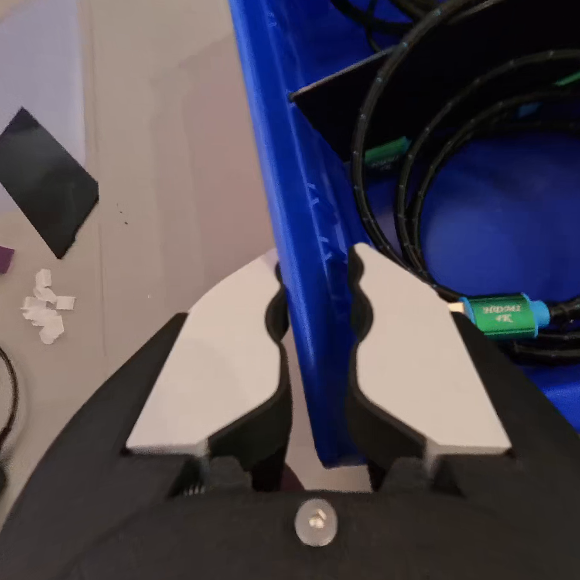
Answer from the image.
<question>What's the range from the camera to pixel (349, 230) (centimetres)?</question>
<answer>17.7 cm</answer>
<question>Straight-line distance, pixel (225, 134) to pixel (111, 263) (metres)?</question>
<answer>0.134 m</answer>
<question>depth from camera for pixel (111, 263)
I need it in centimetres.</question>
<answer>28.8 cm</answer>
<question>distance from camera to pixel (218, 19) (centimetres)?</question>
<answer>28.7 cm</answer>
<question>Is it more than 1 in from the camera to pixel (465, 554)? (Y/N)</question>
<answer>Y</answer>
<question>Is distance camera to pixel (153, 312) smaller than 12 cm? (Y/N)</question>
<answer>N</answer>
